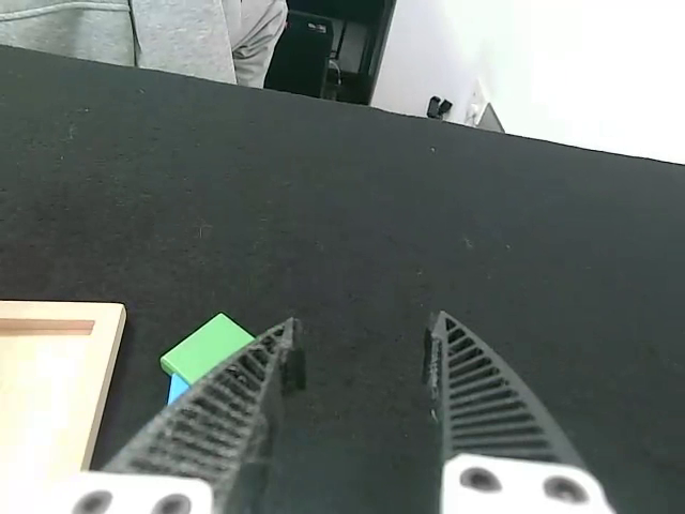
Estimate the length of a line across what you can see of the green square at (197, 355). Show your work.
Real span ≈ 3.2 cm
Opposite edges: (174, 373), (237, 325)
Span in the image = sqrt((237 - 174)^2 + (373 - 325)^2) = 79 px
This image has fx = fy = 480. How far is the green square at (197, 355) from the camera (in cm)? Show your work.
Depth = focal length * real span / span in the image = 480 * 3.2 / 79 = 19.4 cm
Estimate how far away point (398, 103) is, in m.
1.07
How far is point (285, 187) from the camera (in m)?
0.29
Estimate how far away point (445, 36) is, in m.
0.97
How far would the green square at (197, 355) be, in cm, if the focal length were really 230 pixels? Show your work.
Depth = focal length * real span / span in the image = 230 * 3.2 / 79 = 9.3 cm
